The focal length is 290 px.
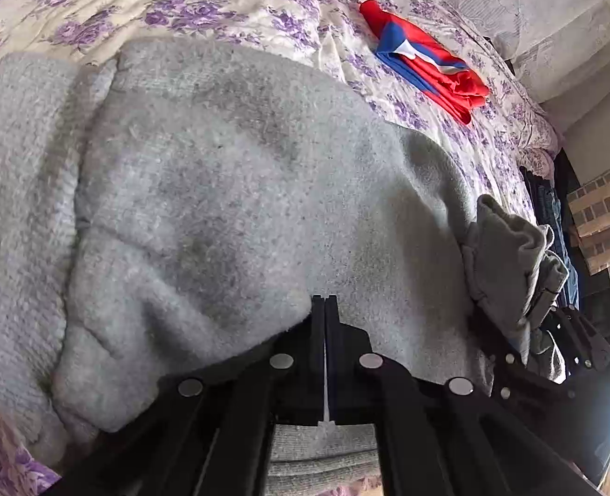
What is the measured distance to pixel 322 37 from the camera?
23.8 cm

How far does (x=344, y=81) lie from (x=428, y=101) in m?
0.174

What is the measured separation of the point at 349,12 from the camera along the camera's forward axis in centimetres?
31.4

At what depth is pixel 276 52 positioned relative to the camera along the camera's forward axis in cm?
17.1

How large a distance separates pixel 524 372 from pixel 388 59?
1.242ft

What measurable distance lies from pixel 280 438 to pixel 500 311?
0.537 ft

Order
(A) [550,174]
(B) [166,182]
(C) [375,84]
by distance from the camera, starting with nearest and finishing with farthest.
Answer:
(B) [166,182], (C) [375,84], (A) [550,174]

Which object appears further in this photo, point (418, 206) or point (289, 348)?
point (418, 206)

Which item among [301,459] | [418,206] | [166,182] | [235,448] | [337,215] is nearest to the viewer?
[235,448]

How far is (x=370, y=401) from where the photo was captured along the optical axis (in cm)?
6.8

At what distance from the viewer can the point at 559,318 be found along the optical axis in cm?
16.0

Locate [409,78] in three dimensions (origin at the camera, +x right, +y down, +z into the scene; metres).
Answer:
(0.141, -0.230, 0.323)

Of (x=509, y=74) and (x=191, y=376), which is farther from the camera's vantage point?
(x=509, y=74)

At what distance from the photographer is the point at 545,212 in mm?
537

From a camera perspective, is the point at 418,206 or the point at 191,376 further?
the point at 418,206

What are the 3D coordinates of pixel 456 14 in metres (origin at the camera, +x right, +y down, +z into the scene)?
(0.366, -0.573, 0.451)

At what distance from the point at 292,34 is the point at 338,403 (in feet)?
0.850

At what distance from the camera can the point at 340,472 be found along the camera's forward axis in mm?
96

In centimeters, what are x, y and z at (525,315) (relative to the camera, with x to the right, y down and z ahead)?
(15.3, 5.0, 15.2)

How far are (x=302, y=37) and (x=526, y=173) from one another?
0.721m

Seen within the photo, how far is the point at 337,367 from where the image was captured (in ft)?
0.258

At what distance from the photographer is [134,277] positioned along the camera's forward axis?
67 mm

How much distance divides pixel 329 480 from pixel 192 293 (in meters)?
0.097
